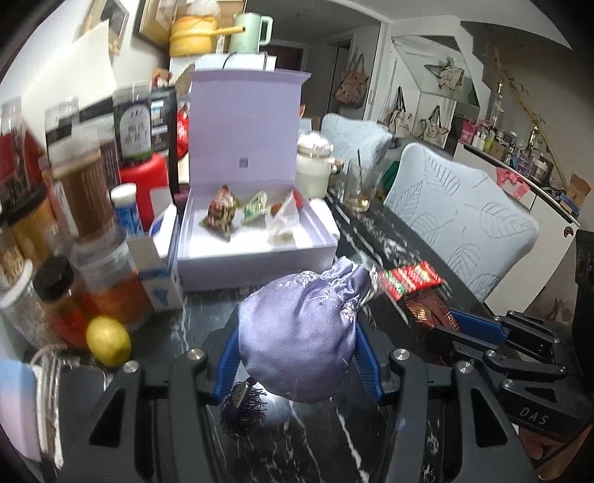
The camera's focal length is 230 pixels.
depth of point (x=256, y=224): 43.2 cm
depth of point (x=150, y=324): 23.3 cm
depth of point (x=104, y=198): 16.3 cm
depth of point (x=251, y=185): 45.1 cm
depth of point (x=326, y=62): 251.9 cm
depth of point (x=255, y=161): 43.1 cm
